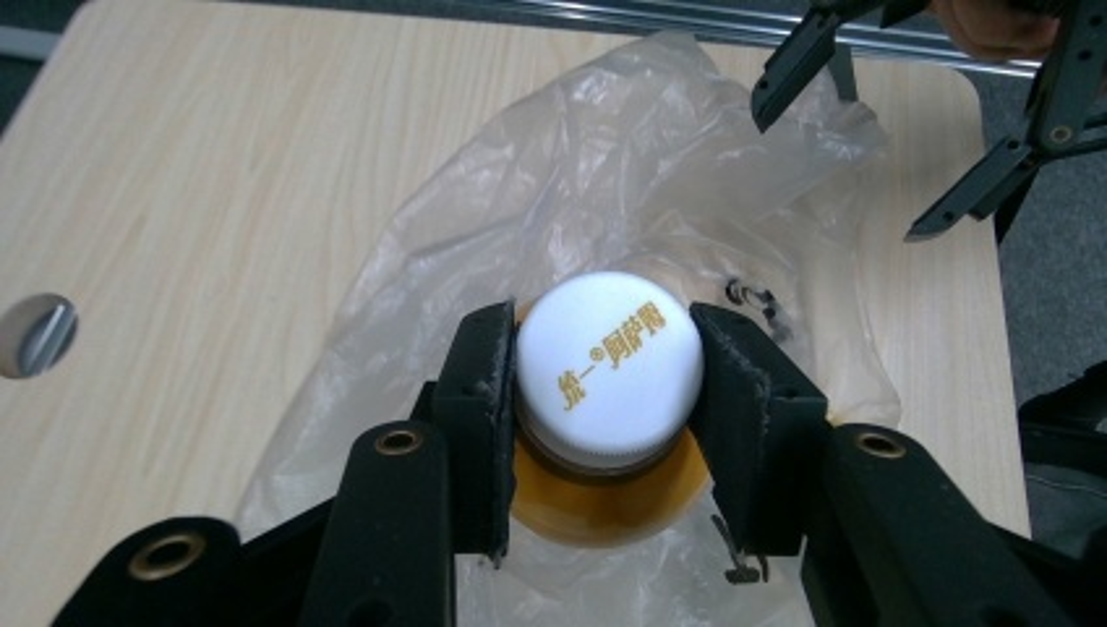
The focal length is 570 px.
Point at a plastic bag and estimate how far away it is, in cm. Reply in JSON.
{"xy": [625, 176], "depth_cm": 23.3}
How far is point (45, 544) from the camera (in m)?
0.272
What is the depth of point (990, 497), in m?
0.262
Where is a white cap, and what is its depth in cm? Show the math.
Position in the image: (609, 372)
Edges: (609, 273), (609, 471)
Size in the image = 471 - 273 = 198 px
Actual size ≈ 3.3 cm
Distance from the camera = focal length · actual size / size in the image = 570 · 3.3 / 198 = 9.5 cm
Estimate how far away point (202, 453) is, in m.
0.284
